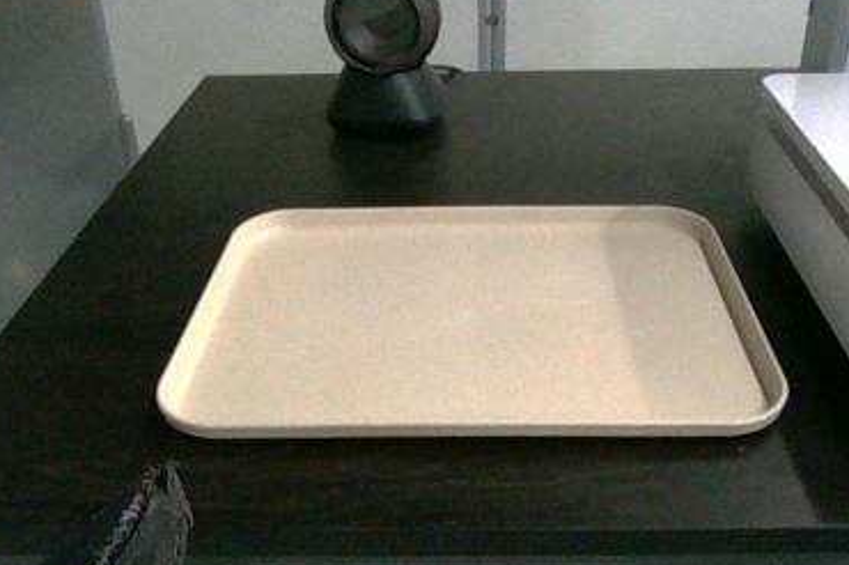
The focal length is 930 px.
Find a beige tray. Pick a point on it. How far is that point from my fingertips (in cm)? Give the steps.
Where the fingertips would meet: at (555, 493), depth: about 10.0 cm
Beige tray: at (430, 320), depth: about 51.9 cm
Ahead = object depth - fingertip depth = 51.9 - 10.0 = 41.9 cm
Right of the fingertips: about -3.4 cm
Down from the fingertips: about -0.2 cm
Straight-line distance = sqrt(ahead^2 + right^2 + down^2) = sqrt(41.9^2 + (-3.4)^2 + (-0.2)^2) = 42.0 cm
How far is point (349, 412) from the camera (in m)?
0.45
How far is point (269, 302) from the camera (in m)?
0.54
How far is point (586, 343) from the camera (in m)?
0.49
